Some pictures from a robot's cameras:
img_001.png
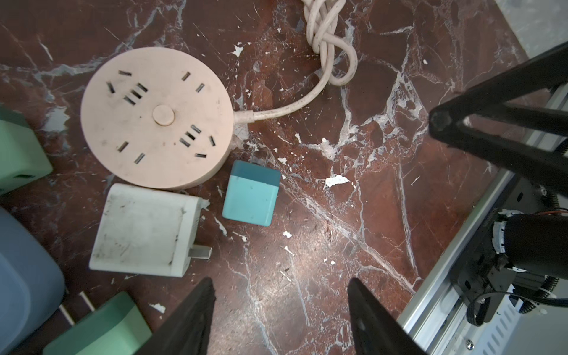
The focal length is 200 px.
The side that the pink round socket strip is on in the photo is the left.
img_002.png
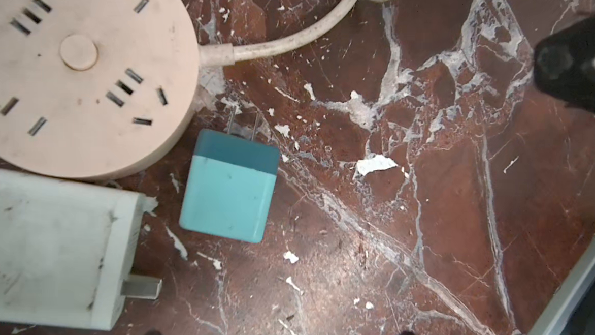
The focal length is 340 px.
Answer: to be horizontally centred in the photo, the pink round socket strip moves right.
